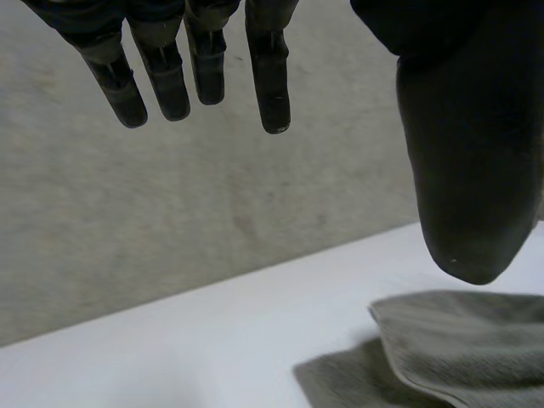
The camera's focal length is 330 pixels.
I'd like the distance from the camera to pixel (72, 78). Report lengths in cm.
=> 53.4
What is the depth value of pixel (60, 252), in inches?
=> 21.9
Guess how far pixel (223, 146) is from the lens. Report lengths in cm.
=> 64.7
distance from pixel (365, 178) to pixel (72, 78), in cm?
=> 61.7
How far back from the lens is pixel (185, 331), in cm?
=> 51.9
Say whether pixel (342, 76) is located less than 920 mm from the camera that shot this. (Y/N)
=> Y
